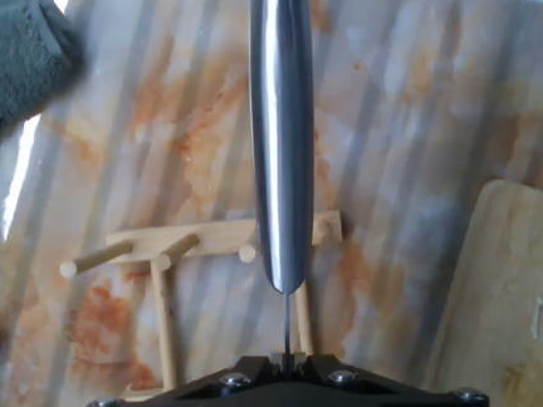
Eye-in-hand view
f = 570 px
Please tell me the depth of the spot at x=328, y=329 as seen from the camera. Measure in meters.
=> approx. 0.389 m
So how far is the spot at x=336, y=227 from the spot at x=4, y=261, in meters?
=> approx. 0.226 m
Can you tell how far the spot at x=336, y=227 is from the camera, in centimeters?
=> approx. 37.2 cm
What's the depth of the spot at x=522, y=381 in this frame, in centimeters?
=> approx. 36.7 cm
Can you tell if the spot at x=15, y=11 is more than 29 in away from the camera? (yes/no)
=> no
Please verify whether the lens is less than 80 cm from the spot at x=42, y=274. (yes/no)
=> yes
